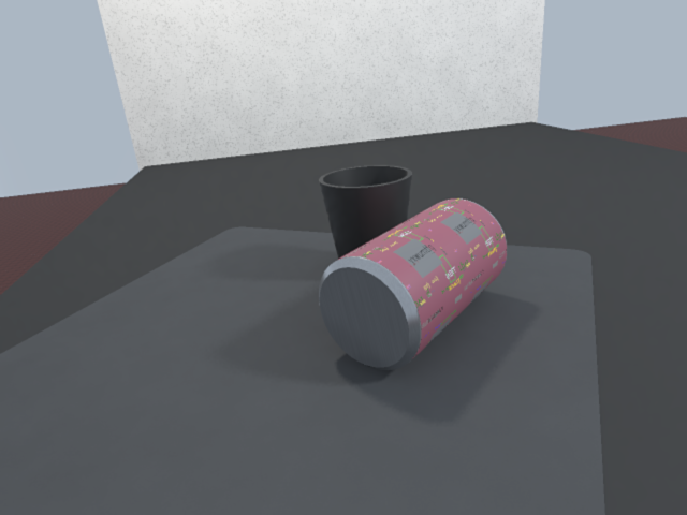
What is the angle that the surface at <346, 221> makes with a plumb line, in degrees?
8°

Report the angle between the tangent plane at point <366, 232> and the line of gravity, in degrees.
8°

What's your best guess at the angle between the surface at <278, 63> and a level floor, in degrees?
90°

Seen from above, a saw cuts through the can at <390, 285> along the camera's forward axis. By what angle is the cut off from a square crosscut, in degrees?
52°

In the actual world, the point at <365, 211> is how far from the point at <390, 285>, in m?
0.12 meters

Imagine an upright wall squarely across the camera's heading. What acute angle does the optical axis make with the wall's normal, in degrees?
22°

